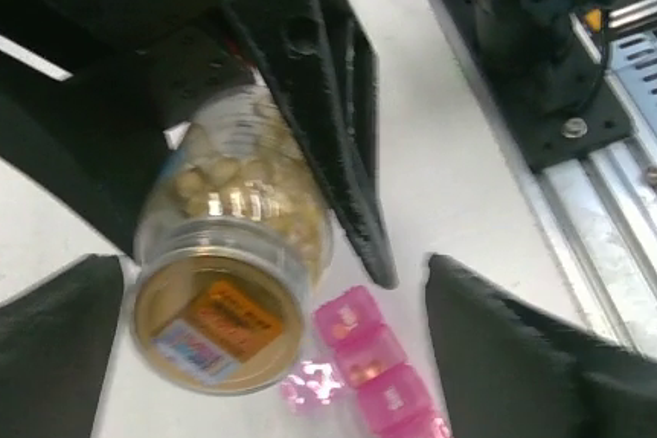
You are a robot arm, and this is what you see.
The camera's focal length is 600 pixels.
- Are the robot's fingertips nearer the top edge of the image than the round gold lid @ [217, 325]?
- yes
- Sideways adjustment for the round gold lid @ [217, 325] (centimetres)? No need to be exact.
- left: 1 cm
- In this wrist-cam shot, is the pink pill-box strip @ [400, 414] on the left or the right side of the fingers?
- right
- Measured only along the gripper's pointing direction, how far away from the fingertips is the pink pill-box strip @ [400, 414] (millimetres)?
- 42 mm
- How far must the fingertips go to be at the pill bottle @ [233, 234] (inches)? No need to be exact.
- 1 in
